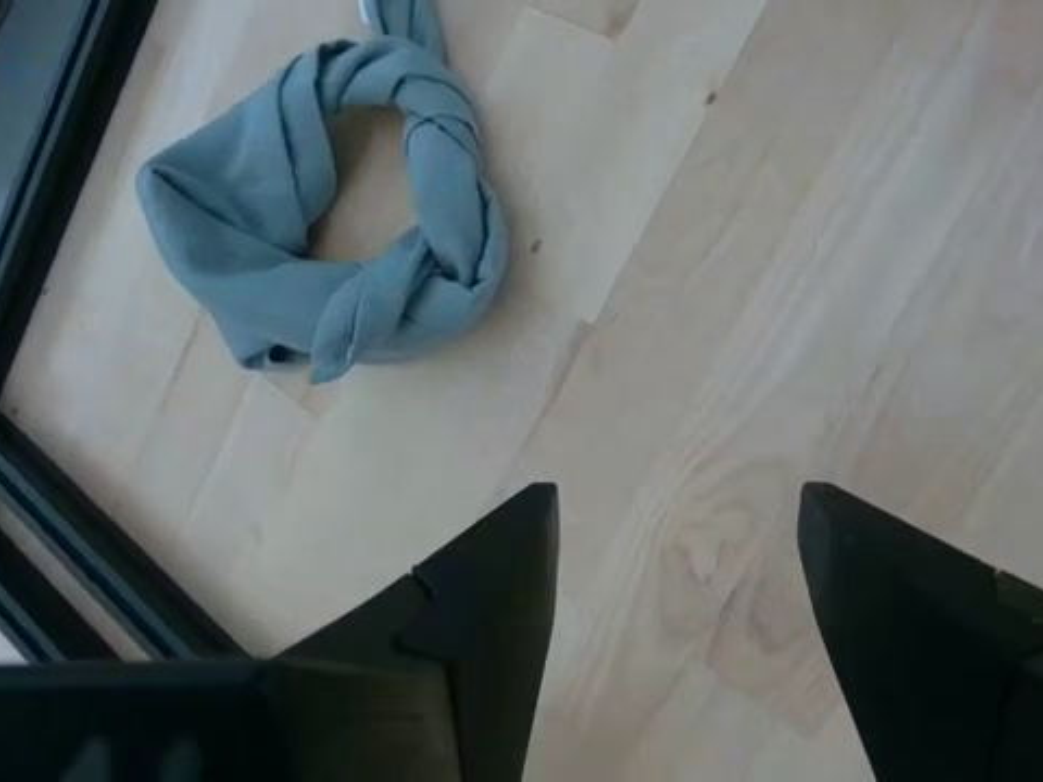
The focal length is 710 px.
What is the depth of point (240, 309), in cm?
27.0
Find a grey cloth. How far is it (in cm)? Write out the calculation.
Location: (235, 187)
Edge pixels: (212, 315), (474, 122)
Apparent size = √((474 − 212)² + (315 − 122)²) = 325 px
True size ≈ 12.7 cm
Distance from the camera = focal length × true size ÷ apparent size = 710 × 12.7 ÷ 325 = 27.7 cm
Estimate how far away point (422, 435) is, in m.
0.290
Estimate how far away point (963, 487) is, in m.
0.218
